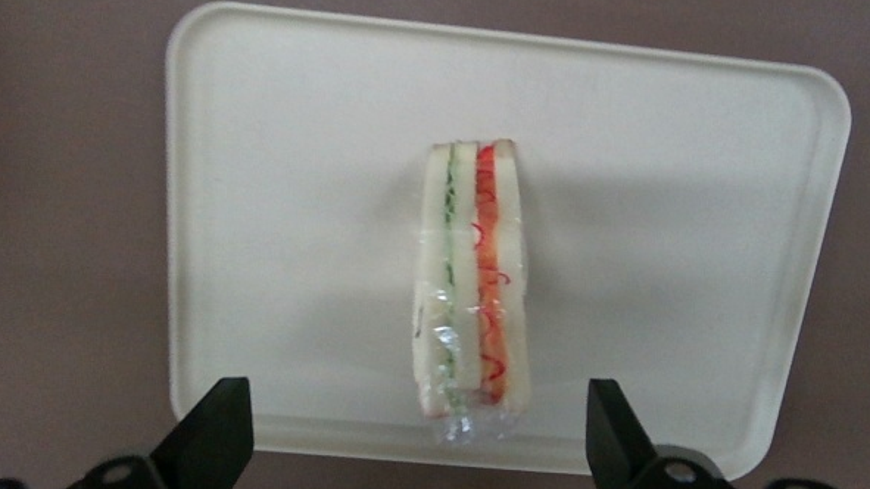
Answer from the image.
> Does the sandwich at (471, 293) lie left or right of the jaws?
right
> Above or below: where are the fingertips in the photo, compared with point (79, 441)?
Above
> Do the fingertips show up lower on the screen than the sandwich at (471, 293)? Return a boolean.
True
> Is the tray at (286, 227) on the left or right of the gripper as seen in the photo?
left
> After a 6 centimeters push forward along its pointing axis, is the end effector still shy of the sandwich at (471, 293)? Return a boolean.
True
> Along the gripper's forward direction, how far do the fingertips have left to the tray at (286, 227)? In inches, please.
7
